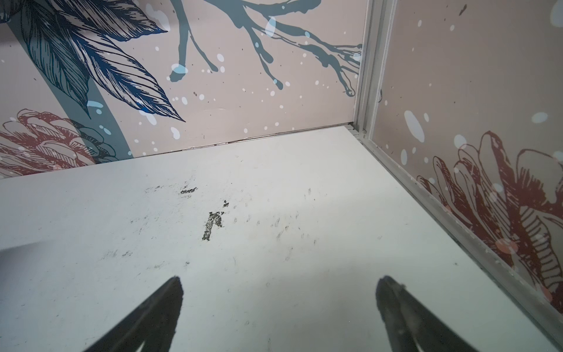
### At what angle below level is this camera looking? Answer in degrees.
37

